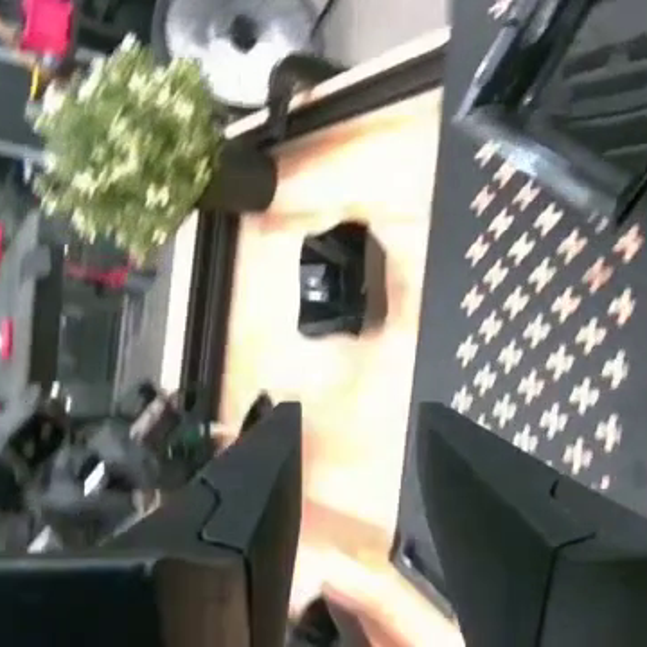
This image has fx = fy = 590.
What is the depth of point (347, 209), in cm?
49.6
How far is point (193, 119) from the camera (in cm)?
48.1
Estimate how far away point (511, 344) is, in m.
0.172
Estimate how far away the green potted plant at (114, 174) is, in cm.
52.5
